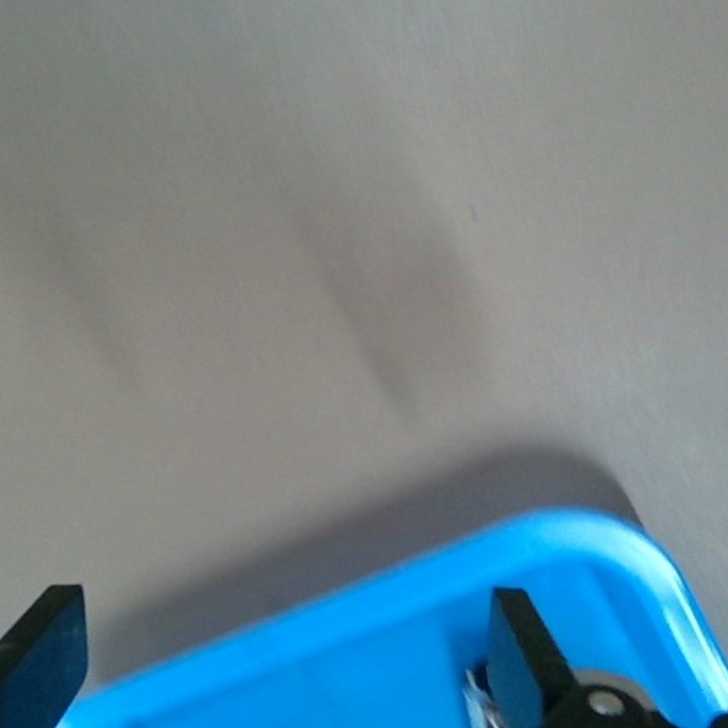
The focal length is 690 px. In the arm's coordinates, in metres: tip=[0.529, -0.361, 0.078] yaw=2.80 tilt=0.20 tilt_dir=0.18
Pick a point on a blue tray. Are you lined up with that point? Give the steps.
Blue tray: at (338, 690)
Where the gripper would land: (342, 494)
Offset right in the image: about -0.003 m
Offset up in the image: about -0.078 m
Image right, in the arm's axes = (cos(yaw), sin(yaw)) = (cos(2.80), sin(2.80)) = (-0.942, 0.335)
Image up, in the arm's axes = (-sin(yaw), cos(yaw)) = (-0.335, -0.942)
Move = offset right * image right + offset up * image up = -0.003 * (-0.942, 0.335) + (-0.078) * (-0.335, -0.942) = (0.029, 0.072) m
Target = tip + move = (0.529, -0.361) + (0.029, 0.072) = (0.558, -0.289) m
Distance to move = sqrt(0.029^2 + 0.072^2) = 0.078 m
Lined up (within 0.02 m)? 0.078 >= 0.02, so no
